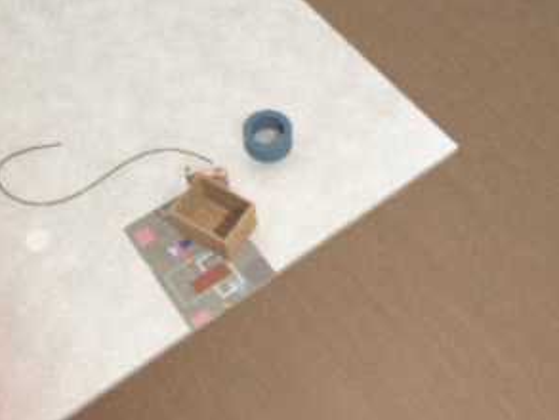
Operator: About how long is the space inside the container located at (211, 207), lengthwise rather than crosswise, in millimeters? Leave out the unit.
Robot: 129
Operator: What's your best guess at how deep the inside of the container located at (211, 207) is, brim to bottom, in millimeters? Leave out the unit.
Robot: 90
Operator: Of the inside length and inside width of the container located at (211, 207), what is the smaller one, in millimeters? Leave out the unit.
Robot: 96
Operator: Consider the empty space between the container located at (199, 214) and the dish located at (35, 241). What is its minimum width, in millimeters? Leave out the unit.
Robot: 265
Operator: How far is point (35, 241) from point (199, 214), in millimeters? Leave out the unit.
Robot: 349
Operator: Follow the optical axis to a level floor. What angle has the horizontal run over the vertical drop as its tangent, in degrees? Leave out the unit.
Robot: 30
